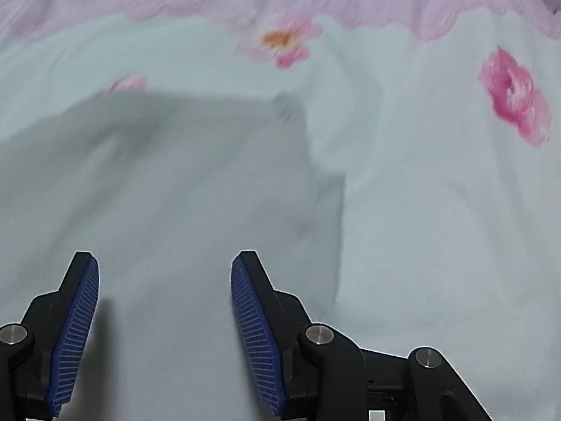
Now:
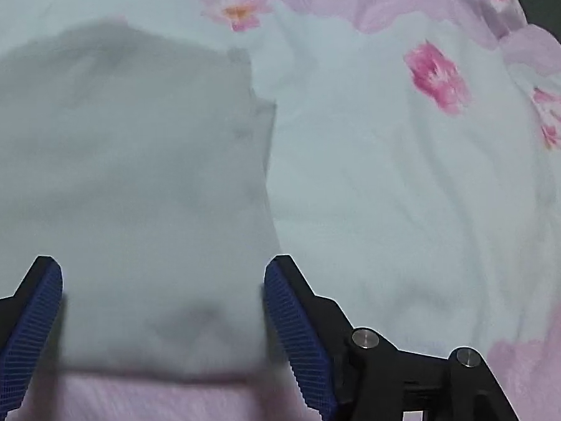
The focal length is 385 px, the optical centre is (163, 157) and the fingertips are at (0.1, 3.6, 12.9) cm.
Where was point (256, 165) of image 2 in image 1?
[327, 279]
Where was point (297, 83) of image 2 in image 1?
[364, 129]
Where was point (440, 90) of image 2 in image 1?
[520, 112]
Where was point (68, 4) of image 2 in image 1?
[76, 60]
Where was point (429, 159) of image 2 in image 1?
[518, 218]
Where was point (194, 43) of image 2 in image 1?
[233, 96]
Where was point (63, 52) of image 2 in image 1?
[74, 134]
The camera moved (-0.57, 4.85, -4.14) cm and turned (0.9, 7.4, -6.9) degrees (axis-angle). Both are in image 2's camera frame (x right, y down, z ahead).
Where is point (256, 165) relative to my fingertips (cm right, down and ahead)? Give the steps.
Same point in image 1: (327, 279)
Lens distortion: too large to triangulate
Depth by eye: about 17.4 cm
Right of the camera = (x - centre x) * depth / focal length = (256 - 163) * 17.4 / 385 = 4.2 cm
Down from the camera = (y - centre y) * depth / focal length = (165 - 157) * 17.4 / 385 = 0.4 cm
Offset = (right, down, depth) - fingertips = (4.2, 0.4, 17.4) - (0.1, 3.6, 12.9) = (4.1, -3.2, 4.5) cm
Would closing now pinch that exact spot? no
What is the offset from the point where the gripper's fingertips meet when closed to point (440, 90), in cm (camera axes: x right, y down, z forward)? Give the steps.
Same point in image 1: (520, 112)
Lens distortion: too large to triangulate
Depth by eye: about 22.3 cm
Right of the camera: about 20.1 cm
Down from the camera: about -4.9 cm
Offset = (right, down, depth) - fingertips = (20.1, -4.9, 22.3) - (0.1, 3.6, 12.9) = (20.0, -8.5, 9.4) cm
Would closing now pinch that exact spot? no
